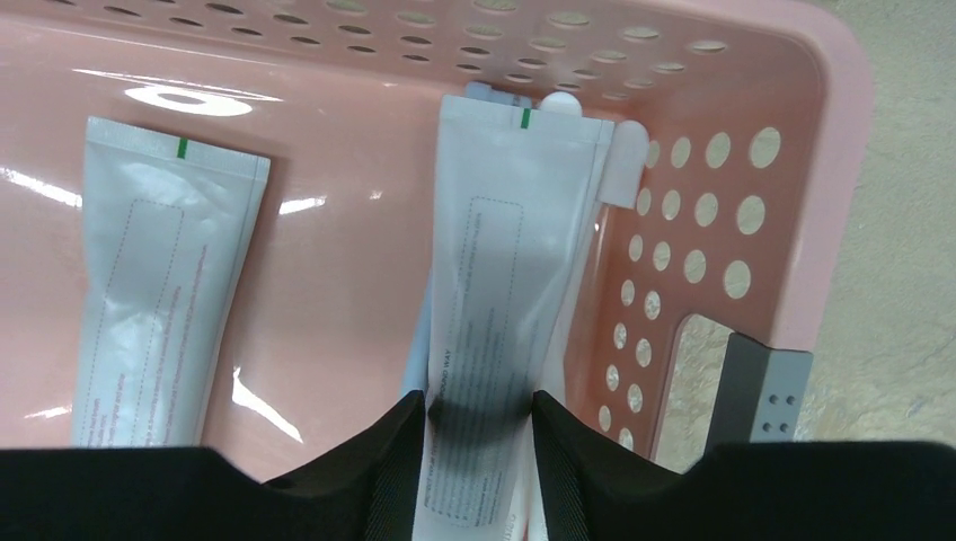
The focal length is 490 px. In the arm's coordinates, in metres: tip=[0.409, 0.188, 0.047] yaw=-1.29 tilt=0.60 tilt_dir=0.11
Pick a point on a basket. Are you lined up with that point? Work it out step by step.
Basket: pixel (307, 83)
Going straight down, the gripper lands at: (479, 397)
Gap right in the picture ≈ -0.051 m
Gap up in the picture ≈ 0.094 m
Picture right, in the arm's axes = (cos(yaw), sin(yaw)) = (cos(-1.29), sin(-1.29)) = (0.277, -0.961)
Picture up, in the arm's axes = (-sin(yaw), cos(yaw)) = (0.961, 0.277)
Move = gap right · picture right + gap up · picture up = -0.051 · (0.277, -0.961) + 0.094 · (0.961, 0.277) = (0.076, 0.075) m
New position = tip + move = (0.409, 0.188) + (0.076, 0.075) = (0.485, 0.263) m
Distance to move = √(0.076² + 0.075²) = 0.107 m
Lined up (within 0.02 m)? 0.107 ≥ 0.02, so no
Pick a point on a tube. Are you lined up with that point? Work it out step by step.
Tube: pixel (174, 188)
Going straight down, the gripper lands at: (479, 397)
Gap right in the picture ≈ -0.087 m
Gap up in the picture ≈ 0.062 m
Picture right, in the arm's axes = (cos(yaw), sin(yaw)) = (cos(-1.29), sin(-1.29)) = (0.277, -0.961)
Picture up, in the arm's axes = (-sin(yaw), cos(yaw)) = (0.961, 0.277)
Move = gap right · picture right + gap up · picture up = -0.087 · (0.277, -0.961) + 0.062 · (0.961, 0.277) = (0.035, 0.101) m
New position = tip + move = (0.409, 0.188) + (0.035, 0.101) = (0.444, 0.289) m
Distance to move = √(0.035² + 0.101²) = 0.107 m
Lined up (within 0.02 m)? 0.107 ≥ 0.02, so no
